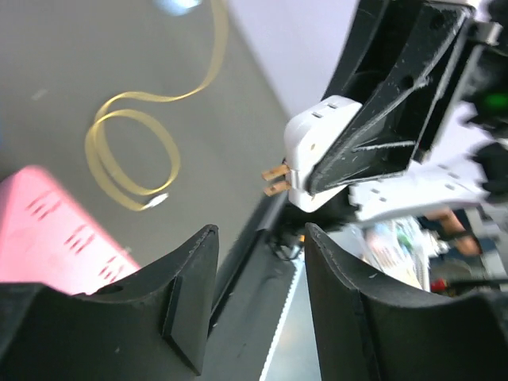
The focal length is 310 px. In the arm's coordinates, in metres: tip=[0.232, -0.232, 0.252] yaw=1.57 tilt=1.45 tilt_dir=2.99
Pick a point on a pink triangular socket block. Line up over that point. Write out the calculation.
Pink triangular socket block: at (53, 245)
Spot straight below the gripper: (63, 292)
Error right in the picture ≈ -0.030 m
Error up in the picture ≈ 0.029 m
Picture right, in the arm's axes = (cos(yaw), sin(yaw)) = (cos(1.57), sin(1.57)) = (0.001, 1.000)
Picture up, in the arm's axes = (-sin(yaw), cos(yaw)) = (-1.000, 0.001)
Move = error right · picture right + error up · picture up = -0.030 · (0.001, 1.000) + 0.029 · (-1.000, 0.001) = (-0.029, -0.030) m
Target = tip + move = (0.232, -0.232) + (-0.029, -0.030) = (0.203, -0.262) m
Length of the move = √((-0.029)² + (-0.030)²) = 0.042 m
Lined up before moving (within 0.02 m)? 0.042 ≥ 0.02, so no
